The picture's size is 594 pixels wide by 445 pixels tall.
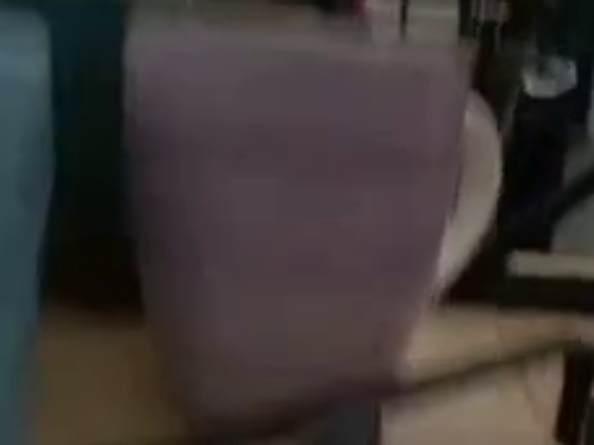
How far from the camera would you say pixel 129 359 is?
260 millimetres

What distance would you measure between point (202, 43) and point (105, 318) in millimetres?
129

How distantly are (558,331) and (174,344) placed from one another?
0.573 meters

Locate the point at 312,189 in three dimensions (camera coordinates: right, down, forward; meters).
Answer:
(0.004, -0.007, 0.194)

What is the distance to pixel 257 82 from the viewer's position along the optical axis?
0.190 metres

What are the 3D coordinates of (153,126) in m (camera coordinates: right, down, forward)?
(-0.032, -0.021, 0.200)

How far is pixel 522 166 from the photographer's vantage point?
1886mm

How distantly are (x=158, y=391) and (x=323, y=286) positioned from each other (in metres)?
0.067

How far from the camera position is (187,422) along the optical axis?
225mm

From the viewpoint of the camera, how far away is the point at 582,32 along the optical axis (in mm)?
4954

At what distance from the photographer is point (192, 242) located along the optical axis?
20.3 centimetres

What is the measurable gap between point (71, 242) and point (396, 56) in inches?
5.53

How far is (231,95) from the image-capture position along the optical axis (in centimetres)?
19.1

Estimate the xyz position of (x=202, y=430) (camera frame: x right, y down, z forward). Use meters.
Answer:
(-0.024, 0.053, 0.219)

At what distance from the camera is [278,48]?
18.9cm

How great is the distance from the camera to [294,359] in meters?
0.209
